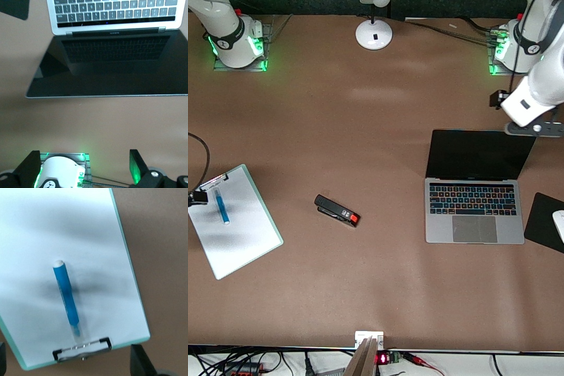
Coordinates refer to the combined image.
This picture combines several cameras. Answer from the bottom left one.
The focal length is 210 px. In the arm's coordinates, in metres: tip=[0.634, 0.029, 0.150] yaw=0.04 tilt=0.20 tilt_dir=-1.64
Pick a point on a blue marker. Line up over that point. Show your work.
Blue marker: pixel (66, 300)
Going straight down, the gripper lands at: (77, 282)
Error right in the image: about -0.017 m
Error up in the image: about -0.023 m
Image right, in the arm's axes = (cos(yaw), sin(yaw)) = (cos(0.04), sin(0.04)) = (0.999, 0.040)
Image up, in the arm's axes = (-sin(yaw), cos(yaw)) = (-0.040, 0.999)
Move = error right * image right + error up * image up = -0.017 * (0.999, 0.040) + (-0.023) * (-0.040, 0.999) = (-0.016, -0.024) m
Goal = tip + move = (0.634, 0.029) + (-0.016, -0.024) = (0.618, 0.005) m
Distance to move = sqrt((-0.016)^2 + (-0.024)^2) = 0.029 m
Lined up already (within 0.02 m)? 0.029 >= 0.02, so no
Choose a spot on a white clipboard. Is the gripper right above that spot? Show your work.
White clipboard: pixel (16, 221)
Going straight down, the gripper lands at: (77, 282)
Error right in the image: about -0.079 m
Error up in the image: about 0.085 m
Image right, in the arm's axes = (cos(yaw), sin(yaw)) = (cos(0.04), sin(0.04)) = (0.999, 0.040)
Image up, in the arm's axes = (-sin(yaw), cos(yaw)) = (-0.040, 0.999)
Move = error right * image right + error up * image up = -0.079 * (0.999, 0.040) + 0.085 * (-0.040, 0.999) = (-0.082, 0.082) m
Goal = tip + move = (0.634, 0.029) + (-0.082, 0.082) = (0.552, 0.111) m
Distance to move = sqrt((-0.082)^2 + 0.082^2) = 0.116 m
Lined up (within 0.02 m)? 0.116 >= 0.02, so no
